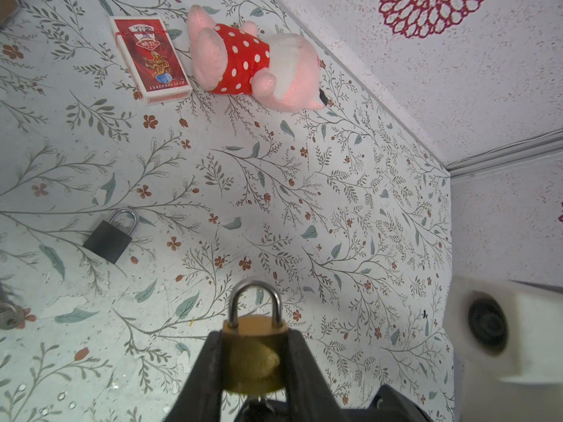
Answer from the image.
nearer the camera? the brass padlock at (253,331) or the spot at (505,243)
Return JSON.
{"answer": "brass padlock at (253,331)"}
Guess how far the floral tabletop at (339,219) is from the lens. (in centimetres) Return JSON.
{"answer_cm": 42.2}
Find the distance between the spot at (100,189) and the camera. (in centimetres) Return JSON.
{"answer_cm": 22.0}
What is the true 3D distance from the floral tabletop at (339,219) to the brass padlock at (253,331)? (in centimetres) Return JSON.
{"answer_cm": 35.2}
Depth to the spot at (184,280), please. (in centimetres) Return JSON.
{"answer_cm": 25.4}
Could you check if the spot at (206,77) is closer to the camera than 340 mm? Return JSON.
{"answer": true}
